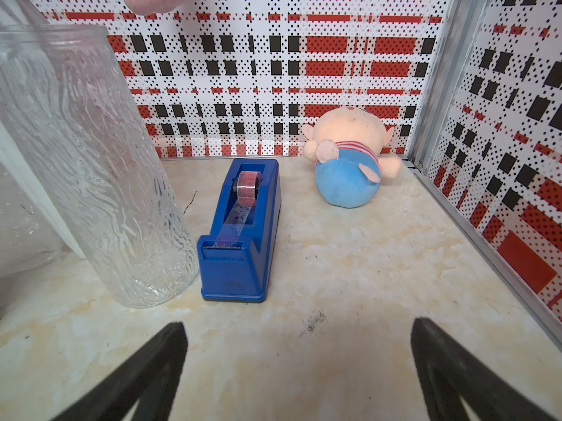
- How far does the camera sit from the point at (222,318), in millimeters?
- The camera is 223 mm from the point at (222,318).
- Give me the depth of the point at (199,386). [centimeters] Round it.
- 18 cm or so.
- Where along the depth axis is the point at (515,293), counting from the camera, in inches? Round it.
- 9 in.
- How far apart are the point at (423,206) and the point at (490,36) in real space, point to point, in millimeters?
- Roughly 245 mm in a straight line.
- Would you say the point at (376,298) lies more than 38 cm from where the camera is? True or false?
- False.
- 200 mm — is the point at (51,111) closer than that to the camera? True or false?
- True.
